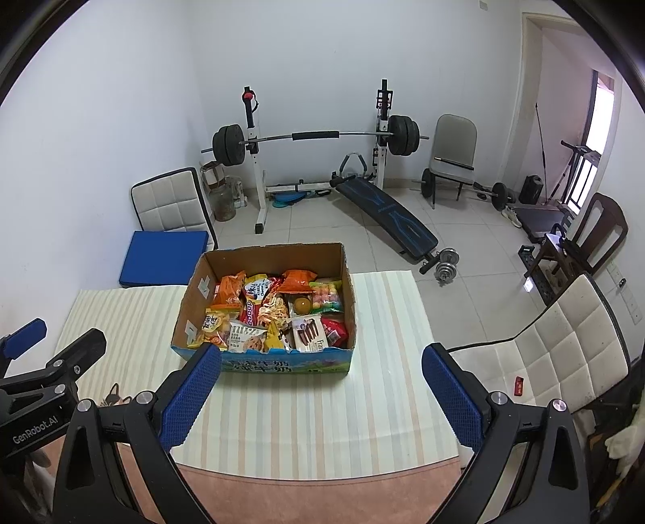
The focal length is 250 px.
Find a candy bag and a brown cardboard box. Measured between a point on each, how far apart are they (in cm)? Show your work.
Candy bag: pixel (227, 299), depth ≈ 51.3 cm
Brown cardboard box: pixel (323, 259), depth ≈ 54.6 cm
Offset across the image ≈ 22.8 cm
Depth offset = 54.6 − 51.3 = 3.3 cm
Distance = √(offset across the image² + depth offset²) = √(22.8² + 3.3²) = 23.0 cm
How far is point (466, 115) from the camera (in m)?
1.52
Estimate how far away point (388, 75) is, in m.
1.35
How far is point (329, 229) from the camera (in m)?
1.77
